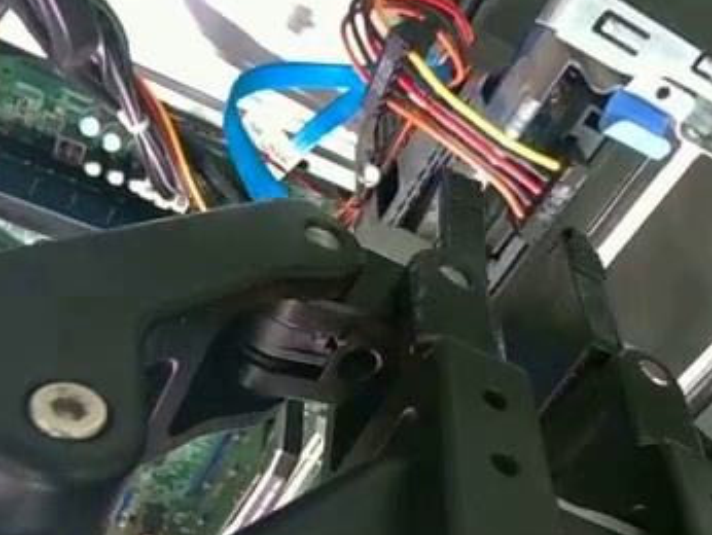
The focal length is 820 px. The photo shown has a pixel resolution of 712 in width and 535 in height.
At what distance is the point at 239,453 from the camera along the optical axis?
0.401 m

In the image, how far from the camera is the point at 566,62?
192 mm

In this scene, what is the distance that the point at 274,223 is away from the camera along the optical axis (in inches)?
4.45

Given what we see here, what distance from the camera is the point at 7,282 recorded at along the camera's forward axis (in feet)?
0.274

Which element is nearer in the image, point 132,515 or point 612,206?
point 612,206

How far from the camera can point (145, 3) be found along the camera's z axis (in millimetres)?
333

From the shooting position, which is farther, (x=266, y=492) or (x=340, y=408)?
(x=266, y=492)

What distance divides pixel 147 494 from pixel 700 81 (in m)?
0.403

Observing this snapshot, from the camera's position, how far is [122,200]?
351 millimetres

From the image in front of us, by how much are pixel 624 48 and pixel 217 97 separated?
8.75 inches

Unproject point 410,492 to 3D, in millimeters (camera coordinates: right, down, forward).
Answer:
(6, 23, 83)

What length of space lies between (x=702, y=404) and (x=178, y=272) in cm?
17.6

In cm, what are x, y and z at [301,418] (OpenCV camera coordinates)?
(-2.4, 7.0, 38.0)

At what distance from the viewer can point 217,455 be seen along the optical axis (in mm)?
441

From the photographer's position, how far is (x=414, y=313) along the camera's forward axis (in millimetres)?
113

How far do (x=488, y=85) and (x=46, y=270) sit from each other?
0.551 ft

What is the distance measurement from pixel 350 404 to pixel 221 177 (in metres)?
0.194

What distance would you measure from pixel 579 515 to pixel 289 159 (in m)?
0.223

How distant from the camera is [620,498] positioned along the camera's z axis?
0.337ft

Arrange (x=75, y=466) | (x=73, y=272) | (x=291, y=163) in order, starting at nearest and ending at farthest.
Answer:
(x=75, y=466)
(x=73, y=272)
(x=291, y=163)

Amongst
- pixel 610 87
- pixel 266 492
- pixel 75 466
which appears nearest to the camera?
pixel 75 466

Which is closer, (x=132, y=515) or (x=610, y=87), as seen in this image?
(x=610, y=87)

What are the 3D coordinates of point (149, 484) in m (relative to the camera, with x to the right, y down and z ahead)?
(-0.116, 0.123, 0.473)
